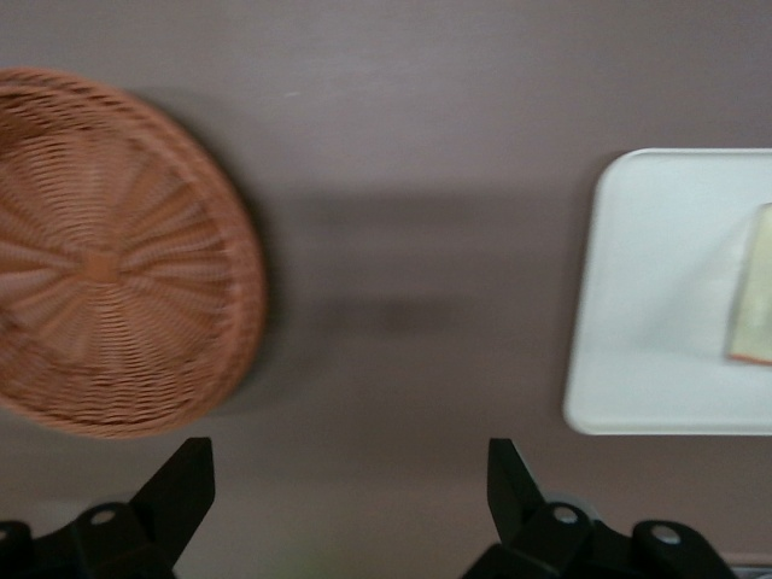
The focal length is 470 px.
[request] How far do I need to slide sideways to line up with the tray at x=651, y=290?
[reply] right: 24.5 cm
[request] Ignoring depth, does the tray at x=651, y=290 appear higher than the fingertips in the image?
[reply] yes
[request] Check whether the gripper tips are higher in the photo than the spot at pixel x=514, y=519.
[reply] yes
